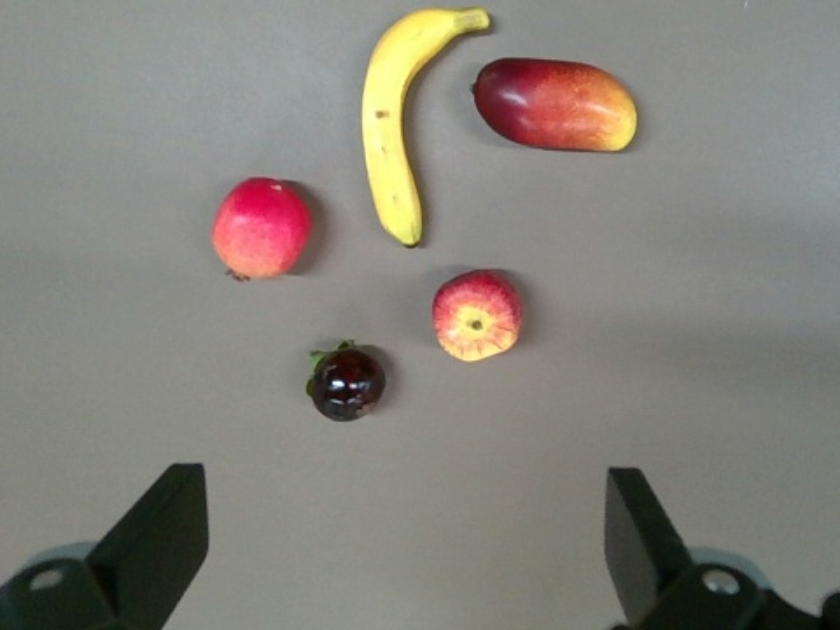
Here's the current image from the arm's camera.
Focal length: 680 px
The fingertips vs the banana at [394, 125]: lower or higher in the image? lower
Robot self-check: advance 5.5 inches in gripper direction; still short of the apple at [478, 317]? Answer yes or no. yes
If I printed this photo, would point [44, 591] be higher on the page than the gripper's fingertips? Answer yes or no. no
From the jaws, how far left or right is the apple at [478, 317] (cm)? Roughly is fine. 3 centimeters to the right
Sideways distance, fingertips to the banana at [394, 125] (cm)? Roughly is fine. 3 centimeters to the left
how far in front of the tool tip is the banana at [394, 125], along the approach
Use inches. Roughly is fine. 14 inches
